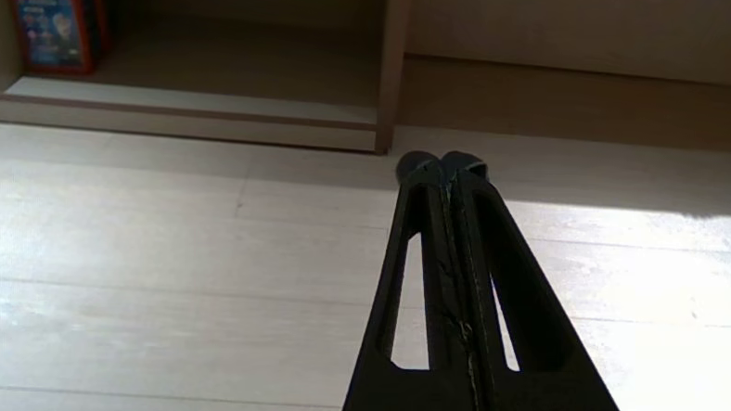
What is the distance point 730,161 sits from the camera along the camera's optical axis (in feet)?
4.654

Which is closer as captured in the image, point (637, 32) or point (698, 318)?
point (698, 318)

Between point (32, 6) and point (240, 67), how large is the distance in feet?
1.430

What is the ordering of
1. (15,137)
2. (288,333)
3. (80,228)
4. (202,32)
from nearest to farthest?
(288,333) < (80,228) < (15,137) < (202,32)

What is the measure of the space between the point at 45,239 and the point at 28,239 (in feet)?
0.091

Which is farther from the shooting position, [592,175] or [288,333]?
[592,175]

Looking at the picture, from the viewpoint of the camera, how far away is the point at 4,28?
125.9 cm

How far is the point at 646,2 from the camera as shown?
63.99 inches

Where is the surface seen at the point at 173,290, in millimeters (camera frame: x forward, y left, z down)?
(983, 308, 137)

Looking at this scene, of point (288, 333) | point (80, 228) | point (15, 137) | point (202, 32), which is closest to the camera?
point (288, 333)

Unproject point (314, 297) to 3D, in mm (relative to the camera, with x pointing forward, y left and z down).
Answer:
(994, 83, 151)

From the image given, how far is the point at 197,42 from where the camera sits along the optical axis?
1516 mm

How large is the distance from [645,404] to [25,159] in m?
1.213

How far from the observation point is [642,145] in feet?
4.735

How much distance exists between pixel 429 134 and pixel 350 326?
0.609 m

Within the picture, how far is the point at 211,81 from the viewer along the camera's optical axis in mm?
1379

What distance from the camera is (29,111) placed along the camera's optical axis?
1298 millimetres

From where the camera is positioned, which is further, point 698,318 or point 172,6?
point 172,6

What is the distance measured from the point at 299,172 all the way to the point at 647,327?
73.0 cm

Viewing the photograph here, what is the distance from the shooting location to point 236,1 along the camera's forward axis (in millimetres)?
1630

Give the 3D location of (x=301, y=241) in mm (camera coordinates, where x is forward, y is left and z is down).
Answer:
(1099, 116, 65)

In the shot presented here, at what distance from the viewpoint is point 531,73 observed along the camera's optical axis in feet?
5.587

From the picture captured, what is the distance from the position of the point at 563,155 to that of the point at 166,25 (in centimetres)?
105.6
